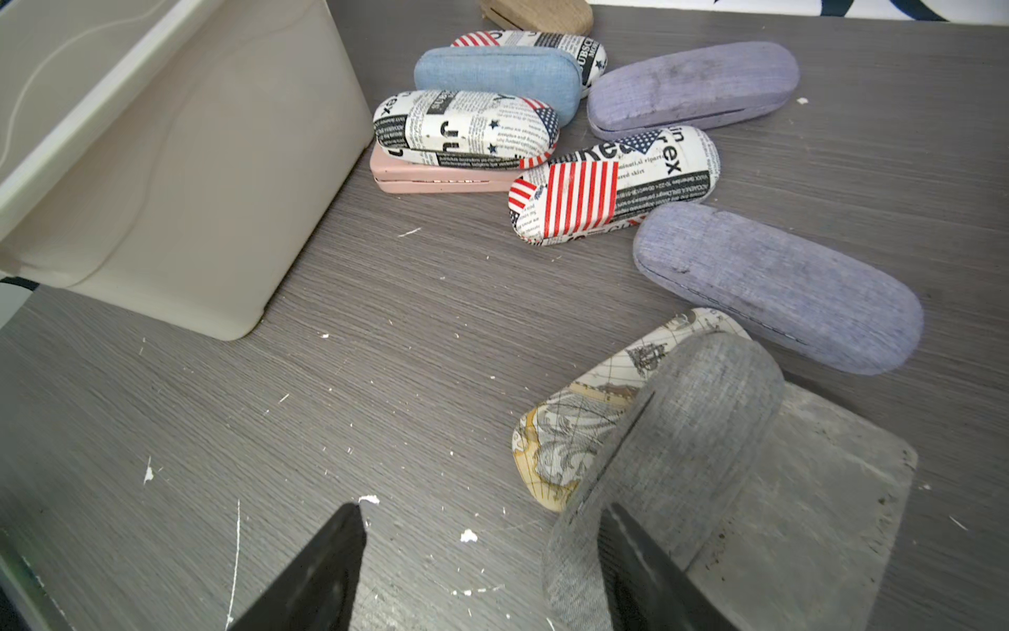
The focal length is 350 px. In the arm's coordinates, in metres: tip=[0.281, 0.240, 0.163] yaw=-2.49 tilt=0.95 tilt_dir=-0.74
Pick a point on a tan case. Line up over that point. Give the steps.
Tan case: at (548, 22)
Where the gripper would land: (541, 513)
Gap right in the picture ~ 0.035 m
Gap up in the picture ~ 0.407 m
Picture right, in the arm's axes = (cos(yaw), sin(yaw)) = (cos(-2.49), sin(-2.49)) = (-0.795, -0.606)
Picture up, in the arm's axes = (-sin(yaw), cos(yaw)) = (0.606, -0.795)
Move = gap right * picture right + gap up * picture up = 0.035 * (-0.795, -0.606) + 0.407 * (0.606, -0.795) = (0.219, -0.345) m
Target = tip + move = (0.281, 0.240) + (0.219, -0.345) = (0.500, -0.105) m
Length of the move = sqrt(0.219**2 + (-0.345)**2) = 0.409 m
Lined up already (within 0.02 m)? 0.409 >= 0.02, so no
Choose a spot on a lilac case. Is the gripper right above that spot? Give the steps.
Lilac case: at (706, 88)
Where the gripper would land: (541, 513)
Gap right in the picture ~ 0.148 m
Gap up in the picture ~ 0.277 m
Picture right, in the arm's axes = (cos(yaw), sin(yaw)) = (cos(-2.49), sin(-2.49)) = (-0.795, -0.606)
Picture up, in the arm's axes = (-sin(yaw), cos(yaw)) = (0.606, -0.795)
Move = gap right * picture right + gap up * picture up = 0.148 * (-0.795, -0.606) + 0.277 * (0.606, -0.795) = (0.050, -0.310) m
Target = tip + move = (0.281, 0.240) + (0.050, -0.310) = (0.331, -0.070) m
Length of the move = sqrt(0.050**2 + (-0.310)**2) = 0.314 m
Lined up (within 0.02 m)? 0.314 >= 0.02, so no
